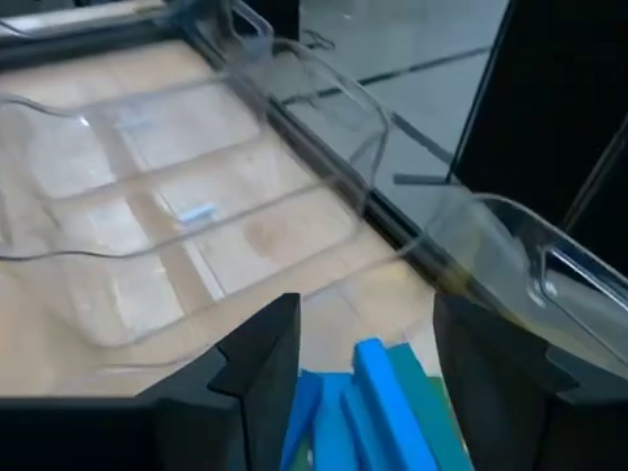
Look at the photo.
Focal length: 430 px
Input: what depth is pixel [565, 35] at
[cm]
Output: 108.0 centimetres
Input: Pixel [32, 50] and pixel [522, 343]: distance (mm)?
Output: 667 millimetres
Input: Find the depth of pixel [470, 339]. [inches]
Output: 3.3 inches
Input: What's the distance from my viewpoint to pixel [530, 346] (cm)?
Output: 7.4 centimetres
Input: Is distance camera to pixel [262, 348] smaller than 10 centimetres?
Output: yes
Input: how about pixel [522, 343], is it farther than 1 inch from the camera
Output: yes
